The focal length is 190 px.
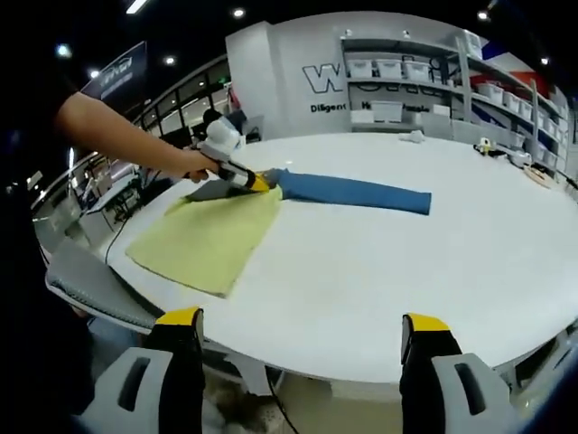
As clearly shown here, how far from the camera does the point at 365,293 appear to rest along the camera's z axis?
0.19 meters

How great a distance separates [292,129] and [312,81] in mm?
817

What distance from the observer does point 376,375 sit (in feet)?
0.37

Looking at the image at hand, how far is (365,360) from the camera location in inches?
5.02

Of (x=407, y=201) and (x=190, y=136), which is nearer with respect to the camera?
(x=407, y=201)

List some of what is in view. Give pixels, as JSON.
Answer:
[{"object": "grey chair", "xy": [90, 279]}]

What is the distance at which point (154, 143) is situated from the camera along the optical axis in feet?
0.88

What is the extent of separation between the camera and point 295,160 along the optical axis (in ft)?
2.13

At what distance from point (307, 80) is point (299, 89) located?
0.19 m

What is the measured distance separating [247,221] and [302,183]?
17.2 cm

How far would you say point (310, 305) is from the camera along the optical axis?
0.613 ft

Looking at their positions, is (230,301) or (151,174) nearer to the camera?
(230,301)

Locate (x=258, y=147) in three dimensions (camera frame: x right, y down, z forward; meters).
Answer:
(-0.241, -0.458, 1.035)

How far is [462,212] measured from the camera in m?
0.26

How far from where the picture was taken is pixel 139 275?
260 mm

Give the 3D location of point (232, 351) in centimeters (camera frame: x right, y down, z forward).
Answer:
(-6.7, 12.4, 15.2)

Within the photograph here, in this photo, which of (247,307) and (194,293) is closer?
(247,307)

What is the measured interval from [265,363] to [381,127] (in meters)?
2.28
